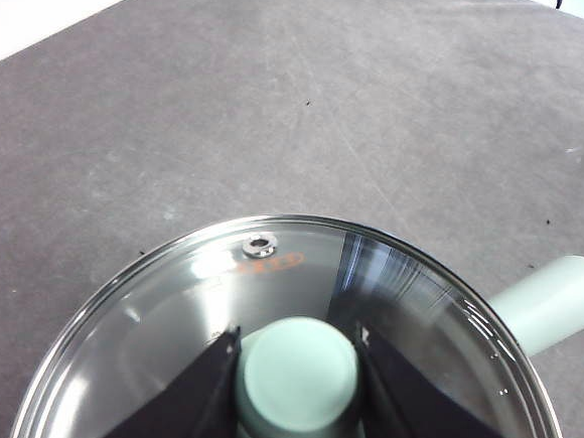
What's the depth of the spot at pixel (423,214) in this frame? 37.7 cm
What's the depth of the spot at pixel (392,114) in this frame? 45.5 cm
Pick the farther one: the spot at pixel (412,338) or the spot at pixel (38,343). the spot at pixel (38,343)
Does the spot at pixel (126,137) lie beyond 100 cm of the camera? no
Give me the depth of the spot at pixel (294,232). 17.7 cm
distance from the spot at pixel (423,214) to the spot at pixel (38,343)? 29.4 cm
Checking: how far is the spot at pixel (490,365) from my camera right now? 15.0 cm
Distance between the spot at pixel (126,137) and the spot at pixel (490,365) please 36.2 cm
